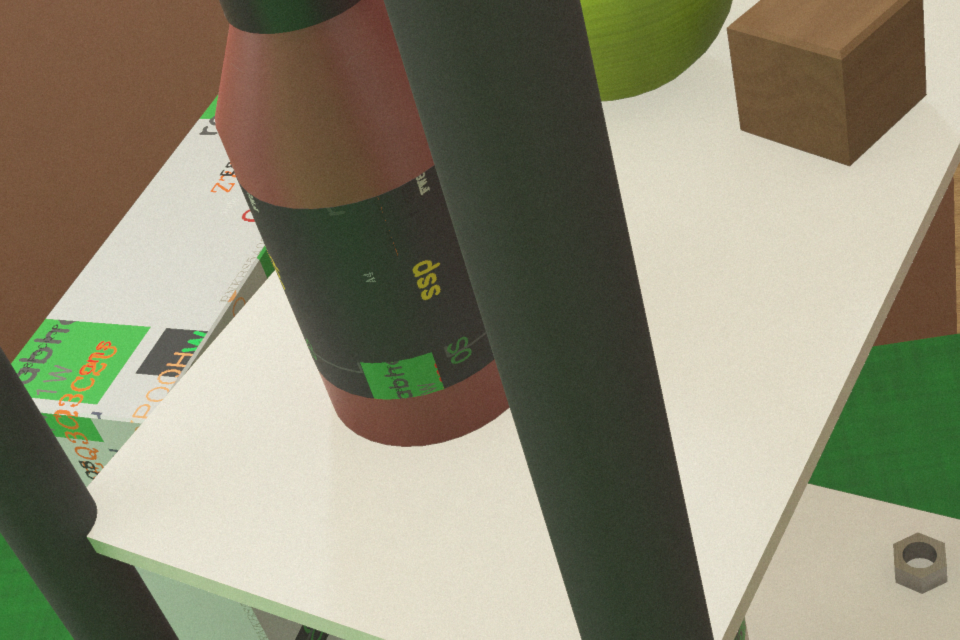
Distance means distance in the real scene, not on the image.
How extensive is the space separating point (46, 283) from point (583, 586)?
0.976 meters

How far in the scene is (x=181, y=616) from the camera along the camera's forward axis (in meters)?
0.489

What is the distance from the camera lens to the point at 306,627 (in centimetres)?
50.2

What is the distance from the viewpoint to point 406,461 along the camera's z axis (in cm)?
31.5

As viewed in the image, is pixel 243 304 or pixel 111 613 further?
pixel 243 304

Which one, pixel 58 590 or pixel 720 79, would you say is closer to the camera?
pixel 58 590

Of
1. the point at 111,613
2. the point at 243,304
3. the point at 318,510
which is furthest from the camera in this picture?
the point at 243,304

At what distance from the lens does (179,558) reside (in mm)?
309

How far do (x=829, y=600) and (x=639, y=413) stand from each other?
16.03 inches

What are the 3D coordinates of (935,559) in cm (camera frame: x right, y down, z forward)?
(17.6, 9.3, 56.4)

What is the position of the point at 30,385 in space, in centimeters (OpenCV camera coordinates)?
(-13.5, 2.0, 43.8)

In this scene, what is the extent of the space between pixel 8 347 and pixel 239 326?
86.3 cm

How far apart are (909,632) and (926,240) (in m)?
0.580

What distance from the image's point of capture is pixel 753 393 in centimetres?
30.6

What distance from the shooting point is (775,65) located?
1.146ft

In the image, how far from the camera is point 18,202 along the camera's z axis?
3.503 feet

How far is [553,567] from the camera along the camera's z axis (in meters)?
0.284

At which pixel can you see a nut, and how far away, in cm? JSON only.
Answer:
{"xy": [924, 551], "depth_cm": 56.7}
